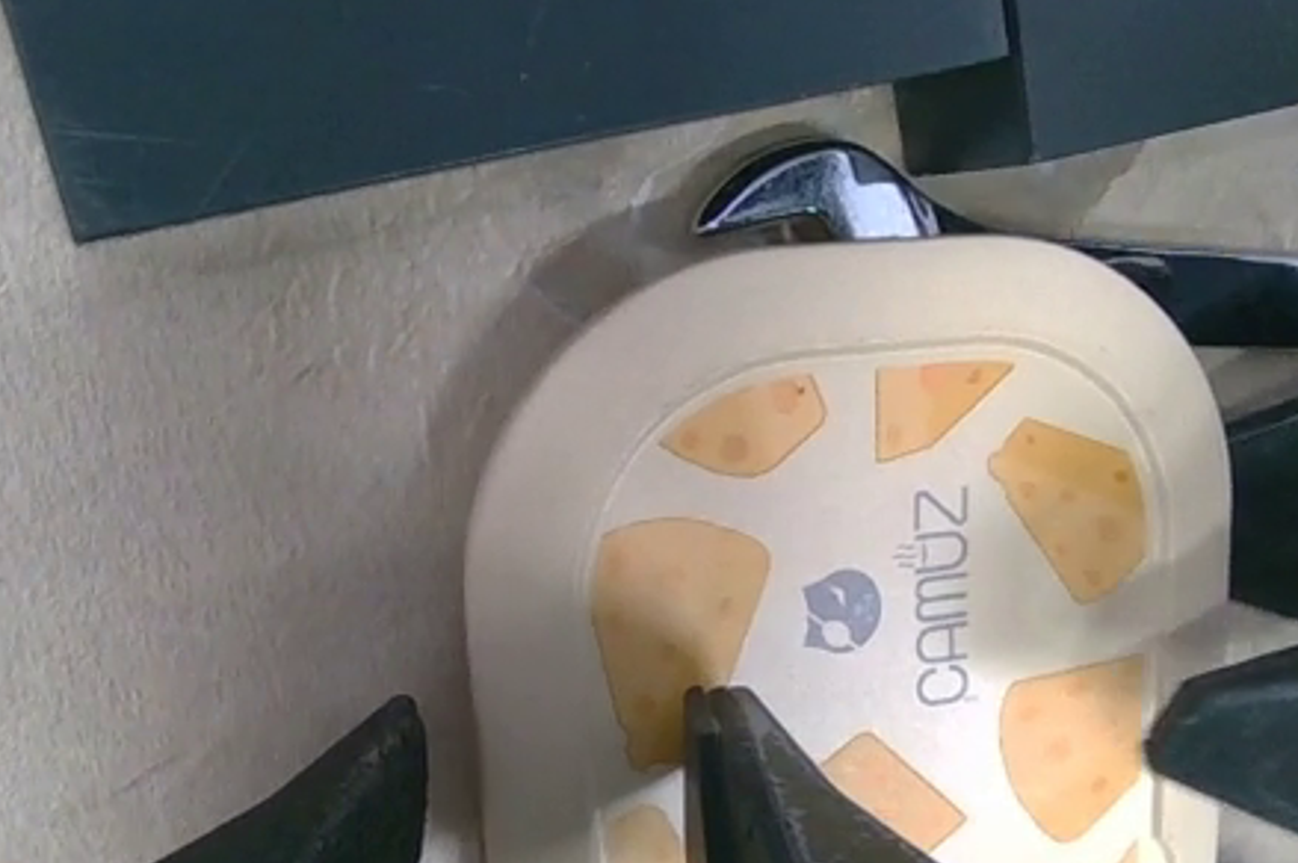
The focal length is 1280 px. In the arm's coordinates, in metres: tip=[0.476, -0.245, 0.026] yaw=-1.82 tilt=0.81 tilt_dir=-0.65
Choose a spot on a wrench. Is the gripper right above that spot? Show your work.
Wrench: pixel (1261, 282)
Spot straight below the gripper: (572, 706)
Offset right in the picture: about 0.111 m
Offset up in the picture: about 0.052 m
Picture right, in the arm's axes = (cos(yaw), sin(yaw)) = (cos(-1.82), sin(-1.82)) = (-0.247, -0.969)
Picture up, in the arm's axes = (-sin(yaw), cos(yaw)) = (0.969, -0.247)
Move = offset right * picture right + offset up * picture up = 0.111 * (-0.247, -0.969) + 0.052 * (0.969, -0.247) = (0.023, -0.120) m
Target = tip + move = (0.476, -0.245) + (0.023, -0.120) = (0.499, -0.365) m
Length of the move = sqrt(0.023^2 + (-0.120)^2) = 0.122 m
Lined up (within 0.02 m)? 0.122 >= 0.02, so no
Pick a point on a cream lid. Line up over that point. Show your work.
Cream lid: pixel (850, 580)
Spot straight below the gripper: (572, 706)
Offset right in the picture: about 0.033 m
Offset up in the picture: about 0.013 m
Picture right, in the arm's axes = (cos(yaw), sin(yaw)) = (cos(-1.82), sin(-1.82)) = (-0.247, -0.969)
Picture up, in the arm's axes = (-sin(yaw), cos(yaw)) = (0.969, -0.247)
Move = offset right * picture right + offset up * picture up = 0.033 * (-0.247, -0.969) + 0.013 * (0.969, -0.247) = (0.004, -0.035) m
Target = tip + move = (0.476, -0.245) + (0.004, -0.035) = (0.480, -0.280) m
Length of the move = sqrt(0.004^2 + (-0.035)^2) = 0.035 m
Lined up before moving (within 0.02 m)? 0.035 >= 0.02, so no
